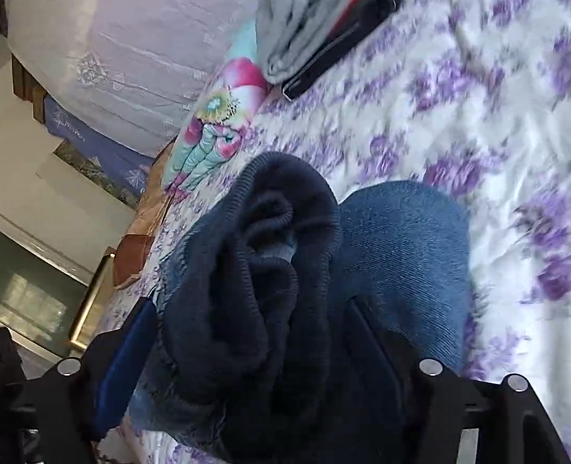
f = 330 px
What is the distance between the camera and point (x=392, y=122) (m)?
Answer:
0.237 m
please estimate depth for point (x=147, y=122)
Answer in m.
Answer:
1.176 m
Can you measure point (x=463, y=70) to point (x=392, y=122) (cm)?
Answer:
7.3 cm
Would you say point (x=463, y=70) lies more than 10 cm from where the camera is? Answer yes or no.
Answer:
yes
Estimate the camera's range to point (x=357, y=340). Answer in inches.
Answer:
3.9 in
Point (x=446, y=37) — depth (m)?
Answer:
0.221 m
